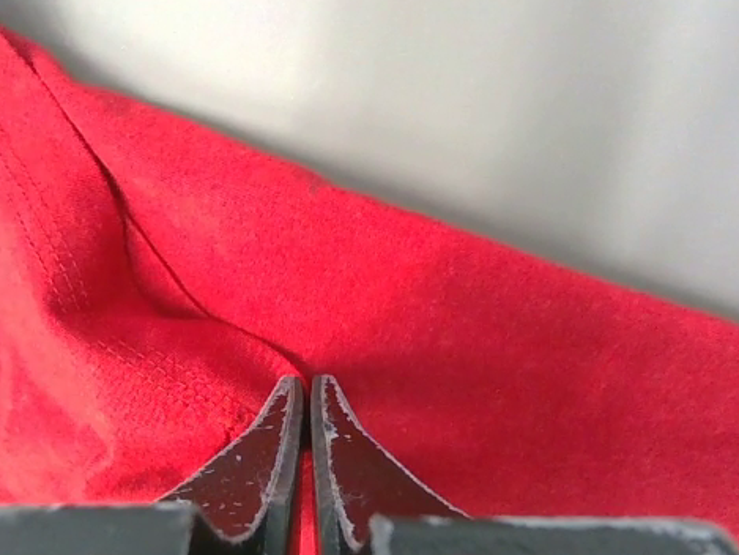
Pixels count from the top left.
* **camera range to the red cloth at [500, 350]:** 5.3 in
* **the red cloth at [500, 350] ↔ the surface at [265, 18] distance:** 3.9 in
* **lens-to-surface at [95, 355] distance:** 6.1 in
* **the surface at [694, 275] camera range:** 5.1 in
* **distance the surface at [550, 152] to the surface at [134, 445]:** 4.8 in
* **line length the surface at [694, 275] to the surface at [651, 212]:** 0.6 in
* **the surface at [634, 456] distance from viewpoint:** 5.1 in
